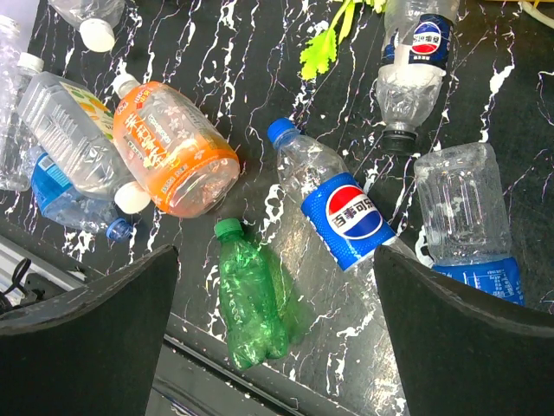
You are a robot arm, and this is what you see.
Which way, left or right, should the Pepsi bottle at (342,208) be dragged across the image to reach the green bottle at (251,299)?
Left

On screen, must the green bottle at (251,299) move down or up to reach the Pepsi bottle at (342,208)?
Up

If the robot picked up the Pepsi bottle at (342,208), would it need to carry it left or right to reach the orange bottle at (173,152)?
Left

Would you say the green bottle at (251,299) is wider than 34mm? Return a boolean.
True

